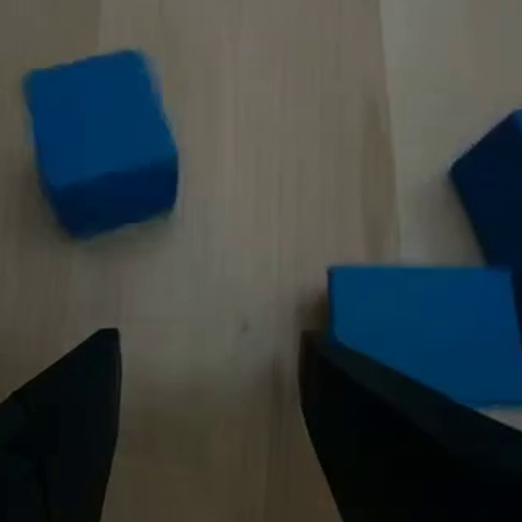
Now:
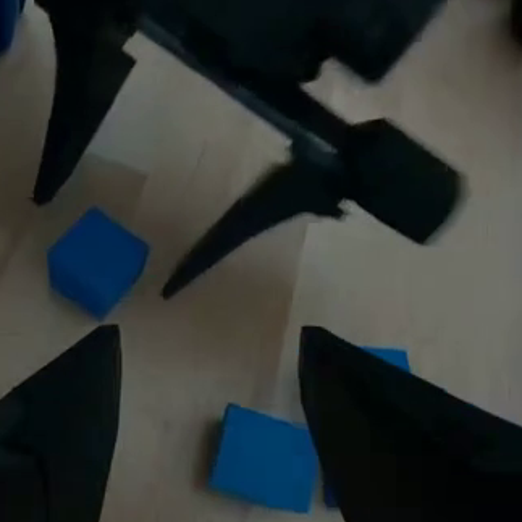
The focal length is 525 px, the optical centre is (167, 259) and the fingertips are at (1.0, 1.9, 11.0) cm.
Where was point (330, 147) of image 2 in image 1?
out of view
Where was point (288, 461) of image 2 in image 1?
[465, 323]
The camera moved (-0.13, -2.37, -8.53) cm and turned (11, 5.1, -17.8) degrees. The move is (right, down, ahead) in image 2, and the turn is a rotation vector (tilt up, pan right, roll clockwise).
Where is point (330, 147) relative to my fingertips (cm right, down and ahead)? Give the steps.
Same point in image 1: out of view, so can't triangulate
Depth by eye ~ 18.1 cm
Right of the camera = (x - centre x) * depth / focal length = (330 - 167) * 18.1 / 525 = 5.6 cm
Down from the camera = (y - centre y) * depth / focal length = (147 - 259) * 18.1 / 525 = -3.9 cm
Offset = (right, down, depth) - fingertips = (5.6, -3.9, 18.1) - (1.0, 1.9, 11.0) = (4.6, -5.8, 7.1) cm
Between the fingers? no
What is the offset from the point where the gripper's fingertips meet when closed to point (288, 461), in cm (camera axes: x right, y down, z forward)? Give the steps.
Same point in image 1: (465, 323)
Lens distortion: small
Without the rotation = (465, 323) rotated by (-11, -5.1, 17.8) degrees = (373, 506)
Disparity in x = 373 - 288 = 85 px
Pixels from centre = 373 - 167 = 206 px
Depth = (focal length * move right - pixels from centre * move ahead) / disparity = (525 * (-0.13) - 206 * (-8.53)) / 85 = (-68.25 - (-1757.18)) / 85 = 1688.93 / 85 = 19.9 cm
Right of the camera = (x - centre x) * depth / focal length = (288 - 167) * 19.9 / 525 = 4.6 cm
Down from the camera = (y - centre y) * depth / focal length = (461 - 259) * 19.9 / 525 = 7.7 cm
Offset = (right, down, depth) - fingertips = (4.6, 7.7, 19.9) - (1.0, 1.9, 11.0) = (3.6, 5.8, 8.9) cm
Between the fingers? no
